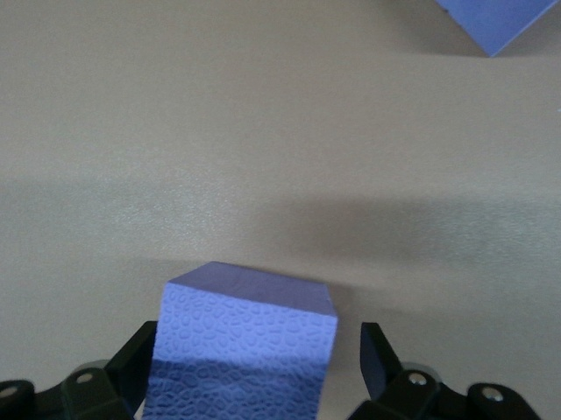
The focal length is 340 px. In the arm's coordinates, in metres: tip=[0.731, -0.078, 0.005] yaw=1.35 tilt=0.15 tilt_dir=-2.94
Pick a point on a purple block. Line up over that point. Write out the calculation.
Purple block: pixel (241, 354)
Where the gripper would land: (261, 341)
Error right in the image: about 0.000 m
Error up in the image: about 0.012 m, after correcting for the viewing angle (in raw pixels, the point is below the landing spot)
Image right, in the arm's axes = (cos(yaw), sin(yaw)) = (cos(1.35), sin(1.35)) = (0.219, 0.976)
Image up, in the arm's axes = (-sin(yaw), cos(yaw)) = (-0.976, 0.219)
Move = error right * image right + error up * image up = 0.000 * (0.219, 0.976) + 0.012 * (-0.976, 0.219) = (-0.012, 0.003) m
Goal = tip + move = (0.731, -0.078) + (-0.012, 0.003) = (0.719, -0.075) m
Distance to move = sqrt((-0.012)^2 + 0.003^2) = 0.012 m
Lined up before the move (within 0.02 m)? 0.012 < 0.02, so yes
